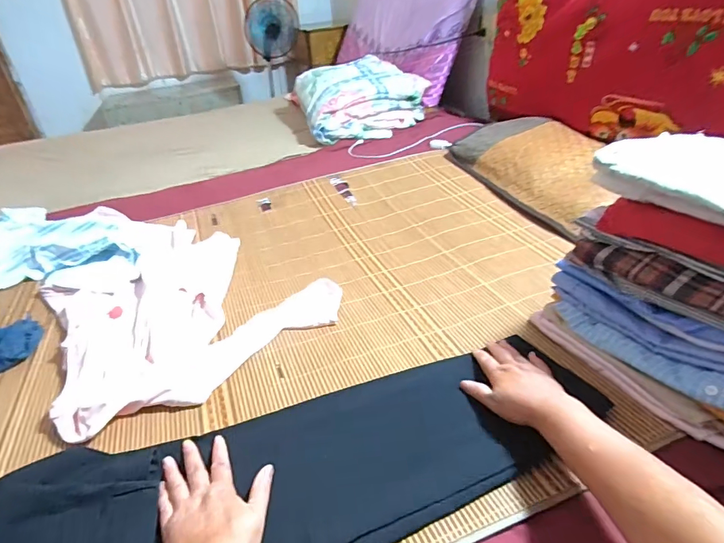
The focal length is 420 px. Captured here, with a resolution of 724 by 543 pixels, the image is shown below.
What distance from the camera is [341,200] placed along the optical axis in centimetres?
111.8

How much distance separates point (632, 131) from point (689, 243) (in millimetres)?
688

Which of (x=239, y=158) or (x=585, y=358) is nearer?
(x=585, y=358)

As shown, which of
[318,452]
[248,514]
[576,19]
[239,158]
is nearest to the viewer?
[248,514]

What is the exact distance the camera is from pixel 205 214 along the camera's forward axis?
1.072 m

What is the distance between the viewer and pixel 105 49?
2259 mm

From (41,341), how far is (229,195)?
65.6 centimetres

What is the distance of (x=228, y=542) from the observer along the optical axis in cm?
40.2

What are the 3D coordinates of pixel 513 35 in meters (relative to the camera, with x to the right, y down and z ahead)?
(0.457, -0.723, 1.326)

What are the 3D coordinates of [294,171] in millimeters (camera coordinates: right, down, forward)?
(-221, -323, 1339)

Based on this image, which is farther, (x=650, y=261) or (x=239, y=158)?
(x=239, y=158)

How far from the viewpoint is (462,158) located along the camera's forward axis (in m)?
1.234

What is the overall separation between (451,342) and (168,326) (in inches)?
19.06

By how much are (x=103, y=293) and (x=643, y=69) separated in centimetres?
129.5

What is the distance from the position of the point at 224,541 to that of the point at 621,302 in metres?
0.568

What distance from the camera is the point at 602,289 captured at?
618 millimetres

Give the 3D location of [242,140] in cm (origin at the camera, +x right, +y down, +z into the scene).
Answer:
(-46.0, -50.0, 155.5)

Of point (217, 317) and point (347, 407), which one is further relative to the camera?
point (217, 317)

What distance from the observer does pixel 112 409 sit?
549 millimetres

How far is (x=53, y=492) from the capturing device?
444mm

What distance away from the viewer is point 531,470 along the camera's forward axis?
0.507 meters

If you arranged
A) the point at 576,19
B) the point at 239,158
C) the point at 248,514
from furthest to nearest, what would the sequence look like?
the point at 239,158, the point at 576,19, the point at 248,514

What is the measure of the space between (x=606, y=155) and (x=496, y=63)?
102.8 cm
